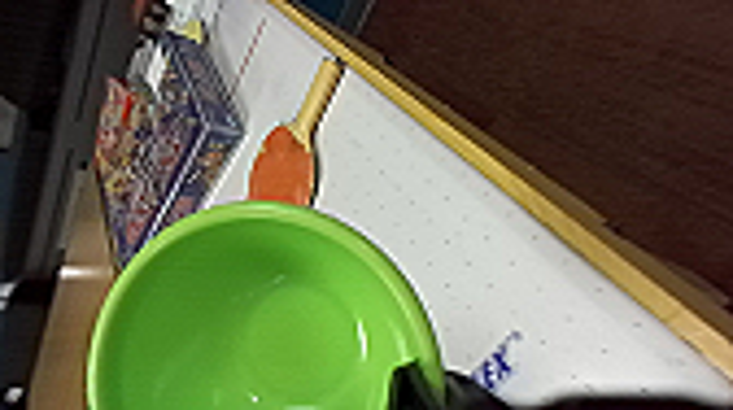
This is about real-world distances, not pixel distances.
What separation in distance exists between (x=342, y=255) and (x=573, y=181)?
98.6 centimetres

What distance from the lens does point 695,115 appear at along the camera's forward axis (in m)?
0.82

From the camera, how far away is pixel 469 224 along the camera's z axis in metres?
0.32

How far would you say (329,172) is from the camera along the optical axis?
0.45 m

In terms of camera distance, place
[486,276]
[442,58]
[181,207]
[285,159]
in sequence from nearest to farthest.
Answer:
[486,276]
[285,159]
[181,207]
[442,58]

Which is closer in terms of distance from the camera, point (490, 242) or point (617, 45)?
point (490, 242)

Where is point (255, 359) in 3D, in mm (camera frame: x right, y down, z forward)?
(-49, 69, 175)

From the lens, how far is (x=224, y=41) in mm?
718

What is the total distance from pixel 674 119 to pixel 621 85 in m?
0.14

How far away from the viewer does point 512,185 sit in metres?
0.28

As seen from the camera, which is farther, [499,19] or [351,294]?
[499,19]

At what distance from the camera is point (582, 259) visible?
252mm

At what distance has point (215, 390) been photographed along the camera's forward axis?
0.17 m

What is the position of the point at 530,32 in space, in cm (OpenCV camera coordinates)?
(46.3, -48.7, 111.0)

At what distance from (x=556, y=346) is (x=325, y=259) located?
18.8 centimetres

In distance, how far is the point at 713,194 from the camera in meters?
0.79

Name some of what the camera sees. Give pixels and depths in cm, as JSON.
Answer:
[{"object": "green bowl", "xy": [263, 316], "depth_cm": 17.6}]

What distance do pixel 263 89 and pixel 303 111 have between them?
156 mm
